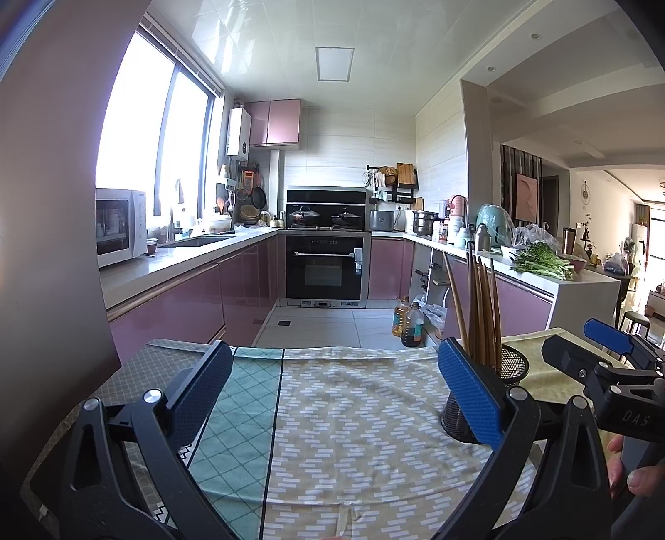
Point (378, 132) lies at roughly 277 cm from the camera.
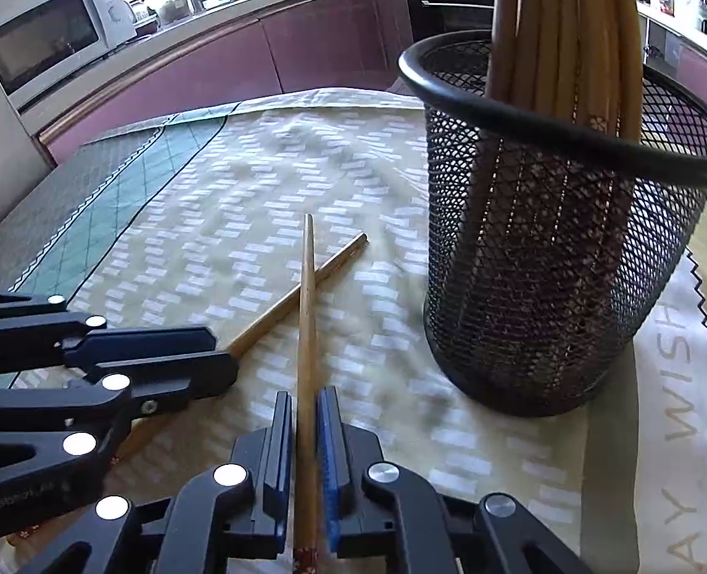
Point (142, 106) lies at roughly 61 cm from the camera.
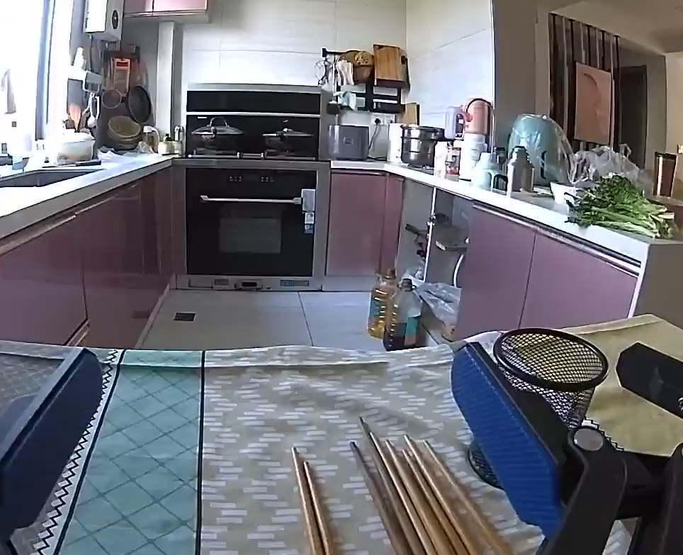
Point (283, 41) lies at roughly 267 cm from the camera.
